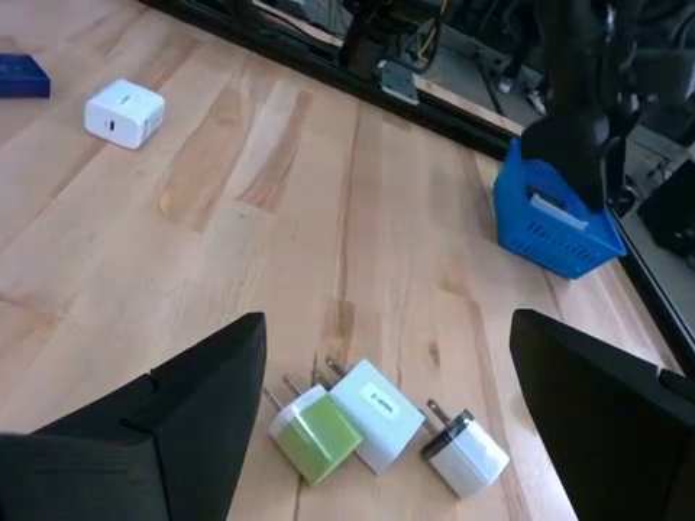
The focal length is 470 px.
the spot at (x=149, y=362) camera distance	0.237m.
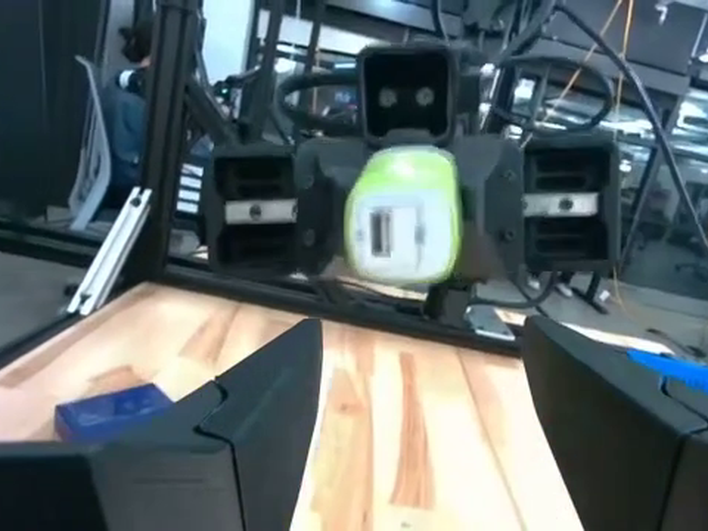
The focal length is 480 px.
the spot at (x=537, y=168) camera distance	0.216m.
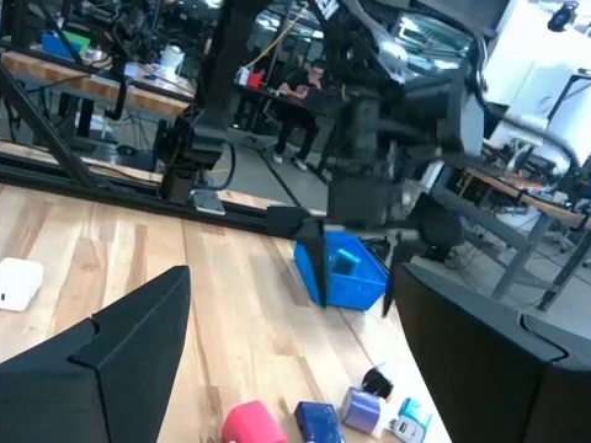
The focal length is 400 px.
the spot at (x=275, y=229) camera distance	0.403m.
